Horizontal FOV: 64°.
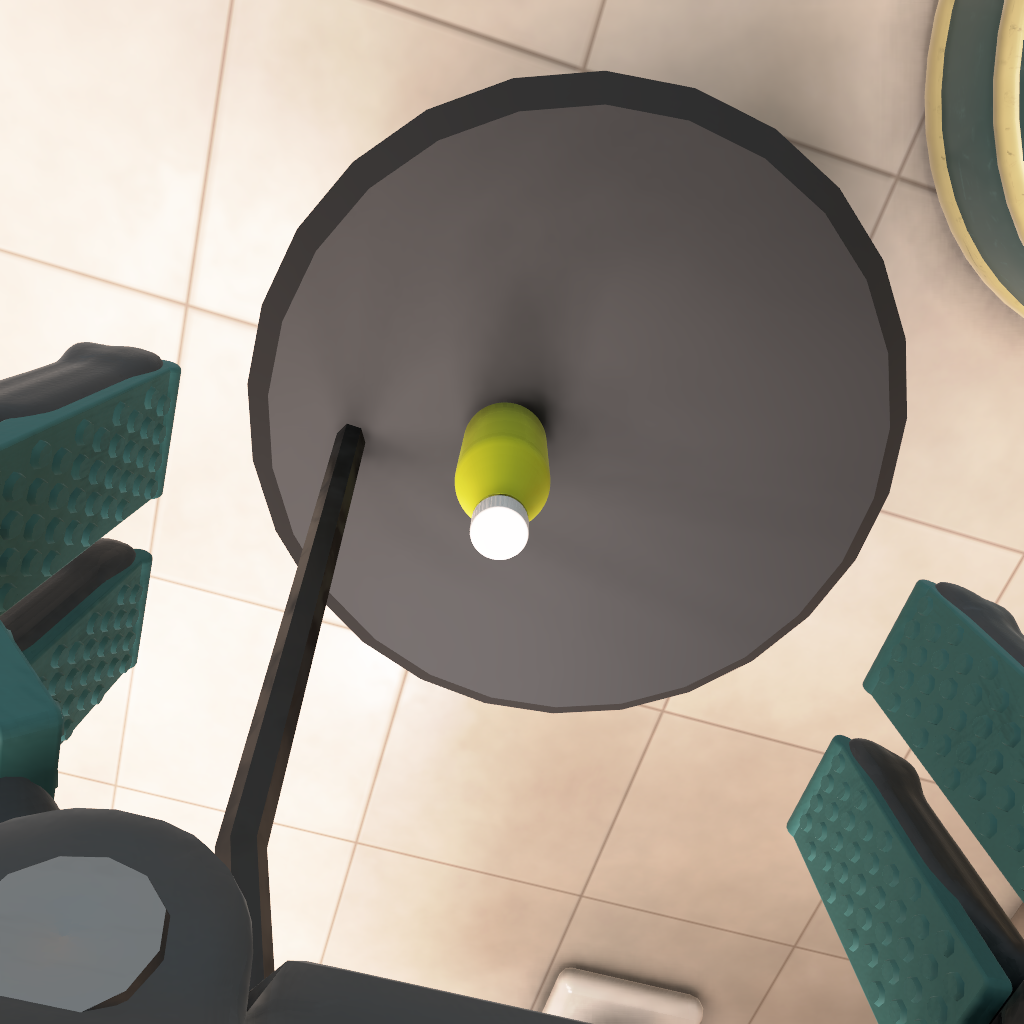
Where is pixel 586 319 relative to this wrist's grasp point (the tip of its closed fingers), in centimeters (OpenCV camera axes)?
(4.7, -14.0, 39.4)

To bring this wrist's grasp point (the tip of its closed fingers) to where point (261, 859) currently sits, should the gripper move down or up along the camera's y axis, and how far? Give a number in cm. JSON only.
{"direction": "down", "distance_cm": 11.9}

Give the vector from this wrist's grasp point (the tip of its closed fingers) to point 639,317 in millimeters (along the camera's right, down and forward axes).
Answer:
(81, -141, 393)

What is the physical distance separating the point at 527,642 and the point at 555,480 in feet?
0.427

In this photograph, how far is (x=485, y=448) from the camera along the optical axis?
456mm

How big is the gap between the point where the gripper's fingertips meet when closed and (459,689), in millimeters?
525

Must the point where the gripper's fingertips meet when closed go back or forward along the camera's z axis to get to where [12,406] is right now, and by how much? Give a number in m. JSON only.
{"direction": "back", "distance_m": 0.046}

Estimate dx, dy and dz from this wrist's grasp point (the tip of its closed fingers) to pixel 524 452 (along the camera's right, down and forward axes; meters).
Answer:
(0.006, -0.050, 0.328)

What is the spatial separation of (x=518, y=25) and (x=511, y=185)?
34.8cm

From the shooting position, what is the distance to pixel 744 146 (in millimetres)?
485

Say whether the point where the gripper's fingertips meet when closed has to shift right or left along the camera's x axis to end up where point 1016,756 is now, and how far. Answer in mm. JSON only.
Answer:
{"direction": "right", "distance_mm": 60}

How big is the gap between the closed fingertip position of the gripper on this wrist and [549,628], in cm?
48.3

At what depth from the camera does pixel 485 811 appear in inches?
42.23

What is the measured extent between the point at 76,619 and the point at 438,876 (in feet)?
3.681

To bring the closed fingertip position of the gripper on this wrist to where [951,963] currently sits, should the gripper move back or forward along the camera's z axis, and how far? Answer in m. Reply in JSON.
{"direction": "back", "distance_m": 0.029}

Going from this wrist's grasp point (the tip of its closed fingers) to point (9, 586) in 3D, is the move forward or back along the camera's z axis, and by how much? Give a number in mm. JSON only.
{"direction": "back", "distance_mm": 45}

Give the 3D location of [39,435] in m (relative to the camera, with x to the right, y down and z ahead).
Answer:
(-0.047, -0.008, 0.082)

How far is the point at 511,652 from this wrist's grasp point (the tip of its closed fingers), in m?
0.494

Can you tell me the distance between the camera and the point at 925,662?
0.118 m

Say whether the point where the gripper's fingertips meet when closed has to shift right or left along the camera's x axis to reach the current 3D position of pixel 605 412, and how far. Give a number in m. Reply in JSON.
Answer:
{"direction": "right", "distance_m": 0.062}
